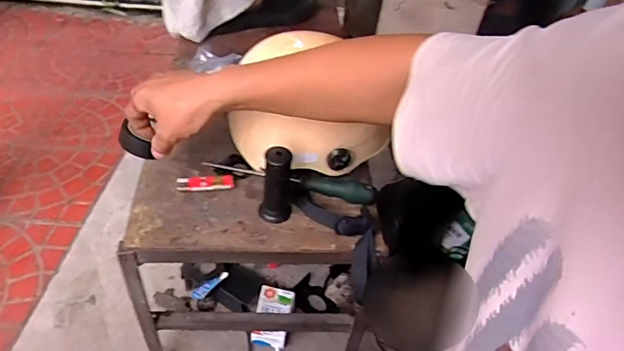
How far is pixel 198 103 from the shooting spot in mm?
519

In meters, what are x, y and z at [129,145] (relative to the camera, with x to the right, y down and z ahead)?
(-0.231, -0.038, 0.590)

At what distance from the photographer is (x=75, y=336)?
2.830ft

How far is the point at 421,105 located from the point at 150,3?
1.669 meters

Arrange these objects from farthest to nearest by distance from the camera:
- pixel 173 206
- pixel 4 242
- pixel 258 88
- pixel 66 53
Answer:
pixel 66 53
pixel 4 242
pixel 173 206
pixel 258 88

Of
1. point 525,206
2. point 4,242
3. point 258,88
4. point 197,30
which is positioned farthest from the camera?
point 4,242

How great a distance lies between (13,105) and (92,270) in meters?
0.679

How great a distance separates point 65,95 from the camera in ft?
4.538

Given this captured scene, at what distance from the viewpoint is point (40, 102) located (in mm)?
1350

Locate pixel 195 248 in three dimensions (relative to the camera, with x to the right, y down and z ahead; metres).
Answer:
(-0.152, 0.095, 0.605)

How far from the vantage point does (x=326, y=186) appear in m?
0.675

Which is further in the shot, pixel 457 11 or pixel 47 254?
pixel 457 11

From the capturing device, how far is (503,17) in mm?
1112

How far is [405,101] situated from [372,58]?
0.068 m

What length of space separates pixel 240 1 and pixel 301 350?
2.288ft

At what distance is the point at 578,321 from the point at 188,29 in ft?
2.809

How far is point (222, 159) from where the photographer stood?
2.348ft

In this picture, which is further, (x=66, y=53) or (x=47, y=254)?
(x=66, y=53)

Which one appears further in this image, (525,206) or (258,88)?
(258,88)

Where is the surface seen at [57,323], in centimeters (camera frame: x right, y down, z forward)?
(-47.7, 27.6, 87.3)

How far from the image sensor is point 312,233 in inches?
25.15

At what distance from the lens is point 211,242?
60.9cm

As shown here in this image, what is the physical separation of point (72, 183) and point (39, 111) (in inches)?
13.33
